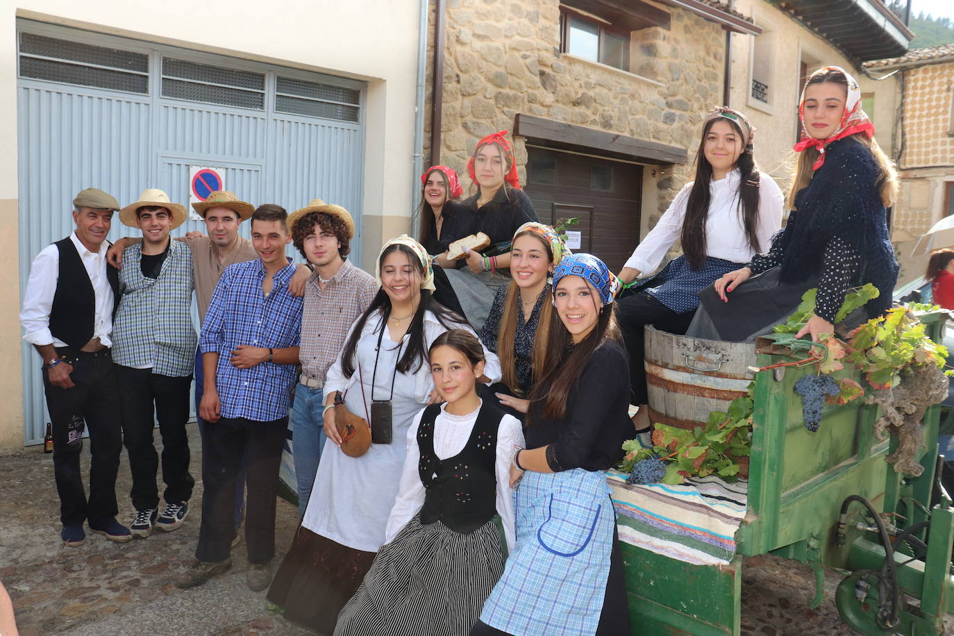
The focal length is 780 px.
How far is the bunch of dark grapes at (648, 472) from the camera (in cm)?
271.7
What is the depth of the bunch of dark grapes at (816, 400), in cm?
252.9
